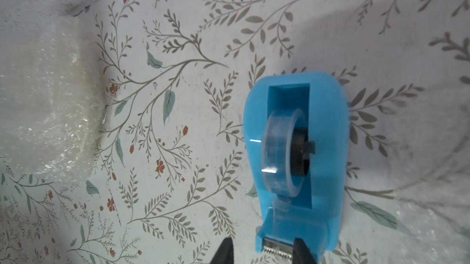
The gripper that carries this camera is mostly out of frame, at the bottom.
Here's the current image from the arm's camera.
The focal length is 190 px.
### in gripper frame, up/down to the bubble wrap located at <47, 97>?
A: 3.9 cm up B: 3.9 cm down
A: 3.9 cm up

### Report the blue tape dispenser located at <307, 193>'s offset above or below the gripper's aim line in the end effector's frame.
1.3 cm up

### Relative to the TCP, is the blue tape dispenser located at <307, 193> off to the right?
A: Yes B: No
A: Yes

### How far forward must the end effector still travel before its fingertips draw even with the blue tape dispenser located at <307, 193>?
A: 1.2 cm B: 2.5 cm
B: 2.5 cm

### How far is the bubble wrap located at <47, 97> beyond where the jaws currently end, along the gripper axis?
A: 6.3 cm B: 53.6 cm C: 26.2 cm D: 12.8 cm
D: 12.8 cm

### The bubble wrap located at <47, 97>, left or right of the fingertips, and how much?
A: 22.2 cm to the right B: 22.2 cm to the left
B: 22.2 cm to the left

